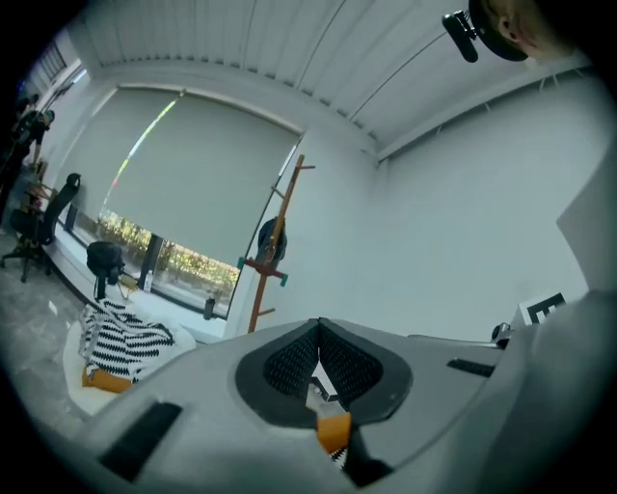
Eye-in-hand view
### Where along the depth axis is the wide roller blind seen at 193,174, counting from the camera in centimetres?
93.1 cm.

### Give me the range from the camera to pixel 259,123. Use centimetres.
116.4 cm.

### Tell me the distance from the camera to pixel 409,183. Use centimetres.
125.5 cm.

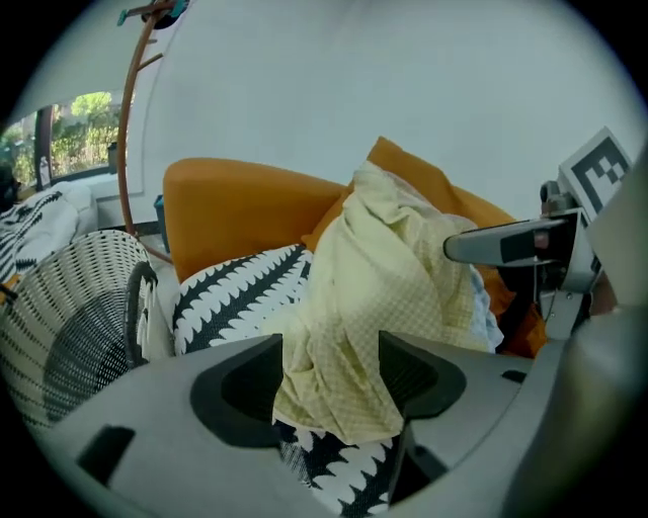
### Where along the depth axis is pixel 220,261, counting from the camera in centimetres?
24.9 cm.

### Give me the range from the camera to pixel 289,202. Use centimetres.
27.4 cm.

### Tell me the distance from the camera to pixel 241,145. Use centimetres.
71.2 cm.

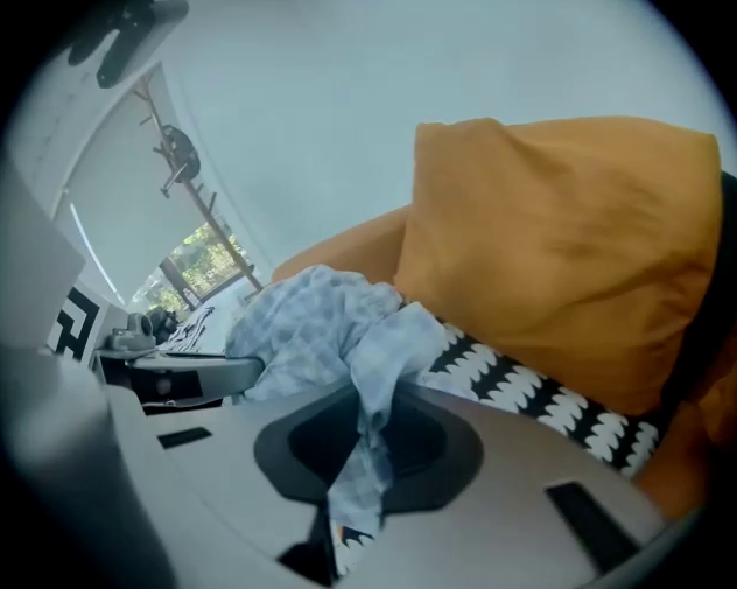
### Where along the depth axis is pixel 254,242, counting from the camera in centimetres?
101.7 cm.

### Give me the range from the camera to pixel 240,202. Use centimetres.
88.2 cm.

### Tell me the distance from the camera to pixel 251,170. Use centimetres.
81.6 cm.

